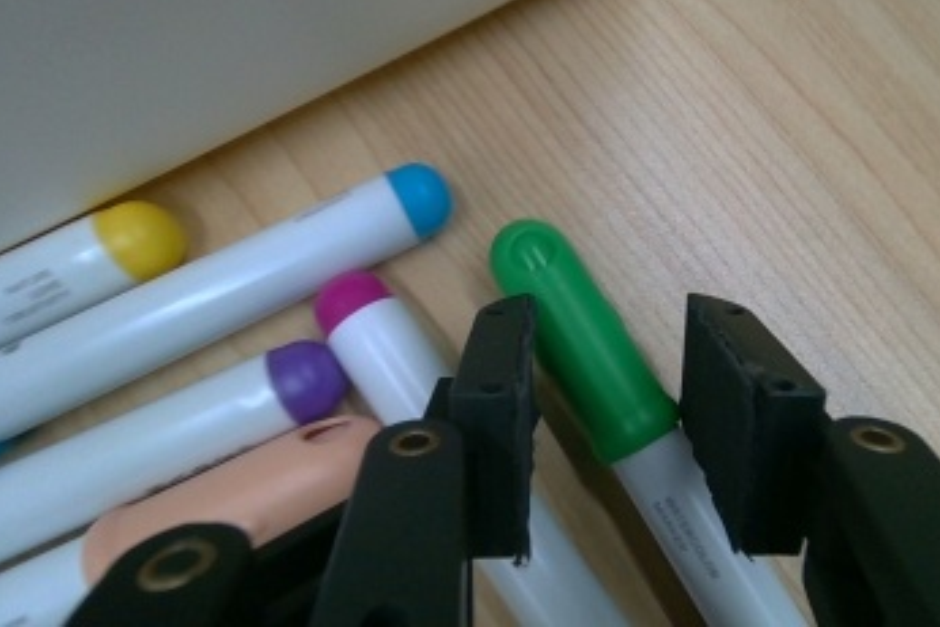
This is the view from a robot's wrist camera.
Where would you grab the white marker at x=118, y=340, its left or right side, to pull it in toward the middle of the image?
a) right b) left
a)
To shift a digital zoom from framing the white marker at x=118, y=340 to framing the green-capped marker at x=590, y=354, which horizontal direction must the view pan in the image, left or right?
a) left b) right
b)
